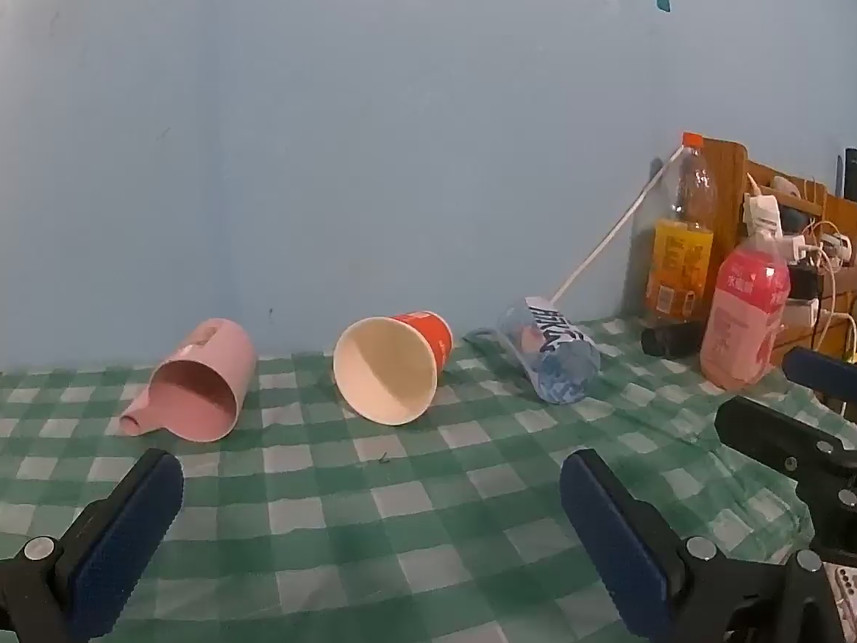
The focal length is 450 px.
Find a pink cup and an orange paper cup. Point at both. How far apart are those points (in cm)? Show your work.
Pink cup: at (194, 395), depth ≈ 35.5 cm
Orange paper cup: at (386, 362), depth ≈ 38.2 cm
Gap in the image plane ≈ 16.3 cm
Depth gap = 38.2 − 35.5 = 2.7 cm
Straight-line distance = √(gap in the image plane² + depth gap²) = √(16.3² + 2.7²) = 16.5 cm
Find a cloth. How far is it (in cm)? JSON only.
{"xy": [354, 591], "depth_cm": 21.3}
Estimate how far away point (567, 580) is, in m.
0.209
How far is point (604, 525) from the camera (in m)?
0.079
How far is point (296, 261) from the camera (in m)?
0.456
